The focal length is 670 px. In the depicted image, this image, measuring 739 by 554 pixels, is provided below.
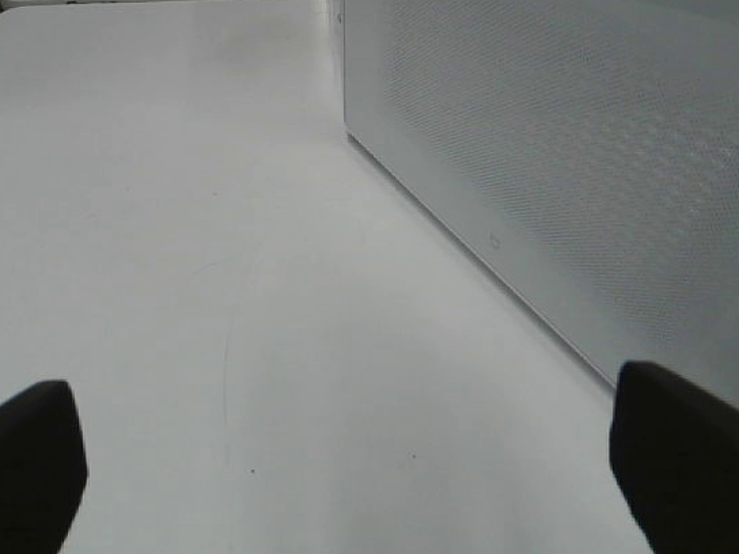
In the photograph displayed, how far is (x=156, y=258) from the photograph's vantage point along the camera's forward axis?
0.470 meters

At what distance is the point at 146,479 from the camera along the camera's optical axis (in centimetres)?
37.1

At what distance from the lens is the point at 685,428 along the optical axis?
3.98 inches

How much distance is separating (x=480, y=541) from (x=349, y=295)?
17.3 centimetres

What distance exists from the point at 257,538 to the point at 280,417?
0.069m

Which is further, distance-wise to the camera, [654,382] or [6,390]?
[6,390]

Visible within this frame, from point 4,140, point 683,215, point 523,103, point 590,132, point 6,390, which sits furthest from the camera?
point 4,140

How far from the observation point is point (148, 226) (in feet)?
1.604

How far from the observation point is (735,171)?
0.272 meters

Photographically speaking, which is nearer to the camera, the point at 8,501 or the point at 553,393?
the point at 8,501

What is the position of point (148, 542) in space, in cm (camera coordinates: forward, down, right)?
(35.1, 13.8, -11.5)

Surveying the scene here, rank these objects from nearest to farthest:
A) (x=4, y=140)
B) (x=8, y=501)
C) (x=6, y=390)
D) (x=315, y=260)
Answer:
(x=8, y=501)
(x=6, y=390)
(x=315, y=260)
(x=4, y=140)

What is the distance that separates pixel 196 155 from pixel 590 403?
1.139 feet

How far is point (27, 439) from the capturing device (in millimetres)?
101

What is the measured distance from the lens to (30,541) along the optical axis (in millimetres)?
102

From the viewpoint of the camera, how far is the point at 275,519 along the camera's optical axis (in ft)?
1.179

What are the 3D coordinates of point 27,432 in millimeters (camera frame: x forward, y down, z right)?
(101, 23, -51)

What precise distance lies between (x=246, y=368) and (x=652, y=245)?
9.48 inches

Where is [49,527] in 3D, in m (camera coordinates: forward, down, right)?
(0.108, 0.040, -0.051)

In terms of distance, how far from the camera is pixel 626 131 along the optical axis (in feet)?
1.008

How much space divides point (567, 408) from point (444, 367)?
7.5 cm

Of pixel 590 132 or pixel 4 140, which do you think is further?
pixel 4 140

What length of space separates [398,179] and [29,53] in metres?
0.385
